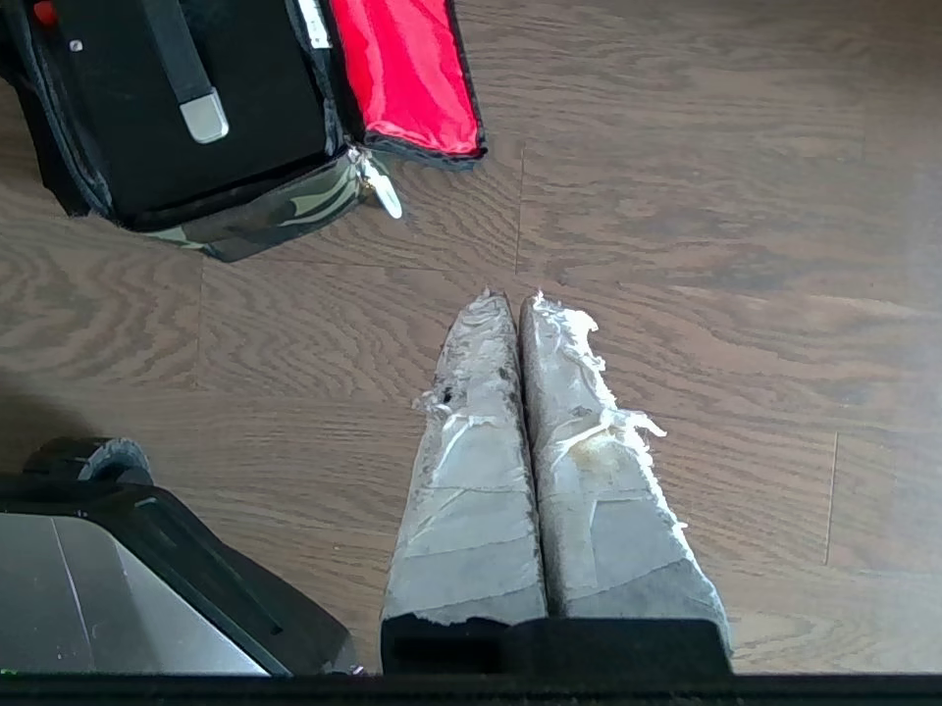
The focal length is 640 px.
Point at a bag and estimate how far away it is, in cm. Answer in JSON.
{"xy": [215, 109], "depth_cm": 45.2}
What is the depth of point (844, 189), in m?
0.59
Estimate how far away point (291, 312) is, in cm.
60.2
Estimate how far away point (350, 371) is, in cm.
60.2
